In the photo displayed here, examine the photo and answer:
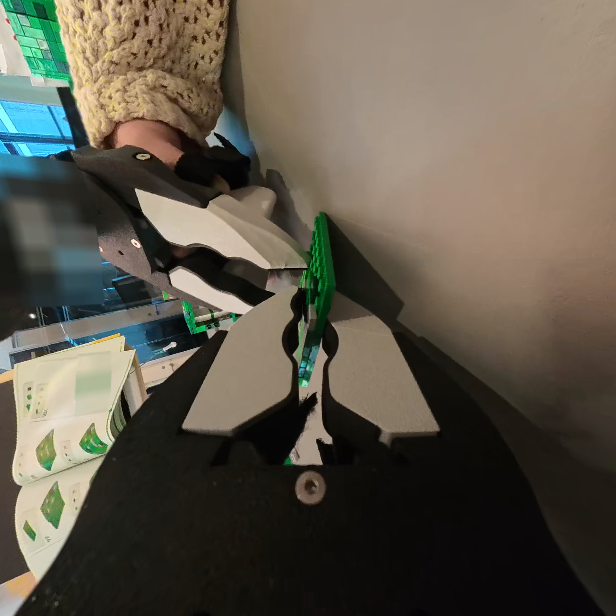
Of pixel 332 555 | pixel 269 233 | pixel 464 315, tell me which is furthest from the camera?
pixel 269 233

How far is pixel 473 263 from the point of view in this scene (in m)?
0.080

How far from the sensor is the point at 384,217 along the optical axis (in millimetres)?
105

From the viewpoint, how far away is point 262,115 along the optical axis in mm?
168

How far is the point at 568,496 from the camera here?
7.2 cm

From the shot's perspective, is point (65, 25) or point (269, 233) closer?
point (269, 233)

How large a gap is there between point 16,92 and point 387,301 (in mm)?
4901

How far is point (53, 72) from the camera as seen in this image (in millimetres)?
286

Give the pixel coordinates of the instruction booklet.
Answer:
(67, 410)

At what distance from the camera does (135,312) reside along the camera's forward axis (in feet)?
12.243

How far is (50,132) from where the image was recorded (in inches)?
133.13

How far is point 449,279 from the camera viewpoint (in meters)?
0.087

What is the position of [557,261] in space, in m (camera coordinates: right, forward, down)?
(0.061, 0.063, -0.011)

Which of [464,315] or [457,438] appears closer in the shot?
[457,438]

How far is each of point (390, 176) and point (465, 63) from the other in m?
0.034

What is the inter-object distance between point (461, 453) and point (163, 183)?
0.148 meters

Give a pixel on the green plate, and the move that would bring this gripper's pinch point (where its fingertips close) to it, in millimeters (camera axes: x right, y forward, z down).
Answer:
(321, 267), offset (5, -44, -7)

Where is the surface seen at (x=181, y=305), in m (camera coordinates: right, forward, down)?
(-1.918, 3.917, -0.032)

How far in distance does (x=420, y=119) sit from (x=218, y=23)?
179 millimetres
